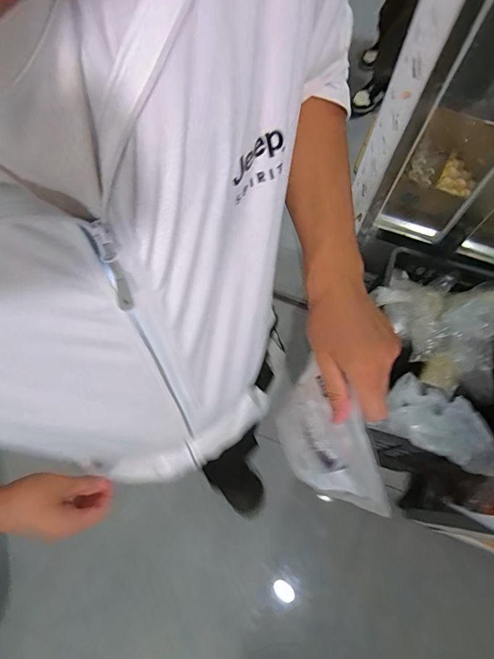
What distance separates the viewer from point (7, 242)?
16.2 cm

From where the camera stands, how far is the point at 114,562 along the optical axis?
4.153 ft

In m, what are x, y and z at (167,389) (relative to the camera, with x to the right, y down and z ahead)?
(-0.066, 0.050, 0.327)

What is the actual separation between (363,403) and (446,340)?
25.94 inches

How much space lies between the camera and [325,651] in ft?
4.122

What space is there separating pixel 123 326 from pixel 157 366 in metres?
0.063

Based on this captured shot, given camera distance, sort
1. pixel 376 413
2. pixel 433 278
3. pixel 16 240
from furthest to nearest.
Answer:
pixel 433 278 > pixel 376 413 > pixel 16 240

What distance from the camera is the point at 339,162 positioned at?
37.3cm

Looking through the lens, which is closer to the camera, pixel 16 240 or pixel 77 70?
pixel 77 70

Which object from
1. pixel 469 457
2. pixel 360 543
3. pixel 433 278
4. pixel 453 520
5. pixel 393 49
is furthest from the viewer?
pixel 360 543

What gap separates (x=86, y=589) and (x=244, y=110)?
4.823 feet

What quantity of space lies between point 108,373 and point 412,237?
3.631 ft

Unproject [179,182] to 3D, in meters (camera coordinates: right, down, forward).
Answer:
(-0.034, -0.073, 0.194)

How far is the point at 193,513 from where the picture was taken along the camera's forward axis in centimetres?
139.2

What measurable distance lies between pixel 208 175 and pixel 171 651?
4.768 ft

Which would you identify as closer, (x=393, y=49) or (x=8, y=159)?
(x=8, y=159)

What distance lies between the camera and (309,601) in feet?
4.353

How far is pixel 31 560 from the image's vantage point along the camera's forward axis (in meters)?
1.233

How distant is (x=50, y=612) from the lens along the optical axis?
1.187 metres

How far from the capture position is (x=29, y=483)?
0.418 meters

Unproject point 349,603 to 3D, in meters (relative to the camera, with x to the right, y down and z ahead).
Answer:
(0.350, 0.931, 1.334)

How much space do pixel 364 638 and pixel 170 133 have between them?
161.0 centimetres

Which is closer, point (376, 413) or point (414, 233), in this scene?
point (376, 413)
